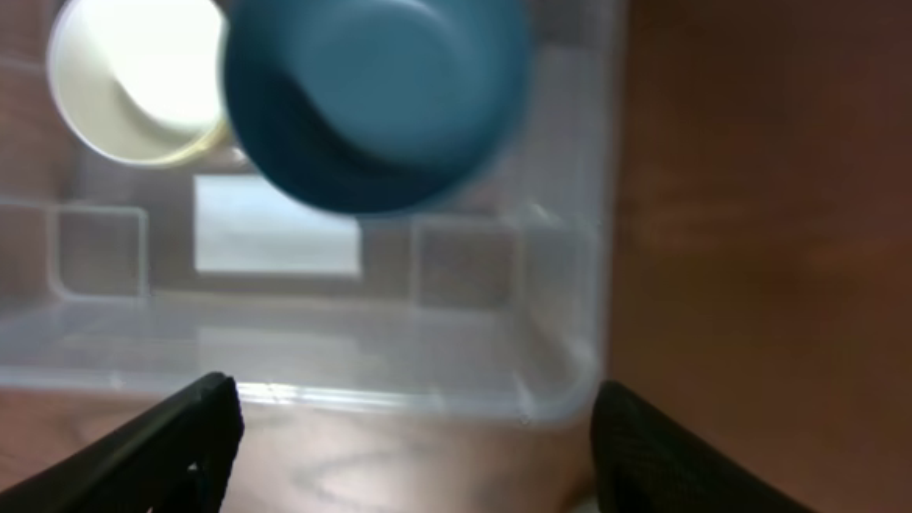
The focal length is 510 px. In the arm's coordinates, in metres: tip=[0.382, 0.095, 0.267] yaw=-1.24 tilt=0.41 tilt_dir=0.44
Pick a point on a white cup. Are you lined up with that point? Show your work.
White cup: at (137, 35)
Going straight down, the gripper lands at: (429, 272)
Offset right in the image ≈ -0.198 m
Offset up in the image ≈ 0.163 m
Image right, in the arm's axes = (cos(yaw), sin(yaw)) = (cos(-1.24), sin(-1.24)) = (0.325, -0.946)
Image up, in the arm's axes = (-sin(yaw), cos(yaw)) = (0.946, 0.325)
Move = offset right * image right + offset up * image up = -0.198 * (0.325, -0.946) + 0.163 * (0.946, 0.325) = (0.090, 0.240) m
Target = tip + move = (0.382, 0.095) + (0.090, 0.240) = (0.472, 0.335) m
Length of the move = sqrt(0.090^2 + 0.240^2) = 0.256 m
Lined up (within 0.02 m)? 0.256 >= 0.02, so no
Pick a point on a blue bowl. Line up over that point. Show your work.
Blue bowl: at (376, 61)
Going straight down, the gripper lands at: (429, 272)
Offset right in the image ≈ -0.034 m
Offset up in the image ≈ 0.141 m
Image right, in the arm's axes = (cos(yaw), sin(yaw)) = (cos(-1.24), sin(-1.24)) = (0.325, -0.946)
Image up, in the arm's axes = (-sin(yaw), cos(yaw)) = (0.946, 0.325)
Move = offset right * image right + offset up * image up = -0.034 * (0.325, -0.946) + 0.141 * (0.946, 0.325) = (0.122, 0.078) m
Target = tip + move = (0.382, 0.095) + (0.122, 0.078) = (0.504, 0.173) m
Length of the move = sqrt(0.122^2 + 0.078^2) = 0.145 m
Lined up to begin with (within 0.02 m)? 0.145 >= 0.02, so no
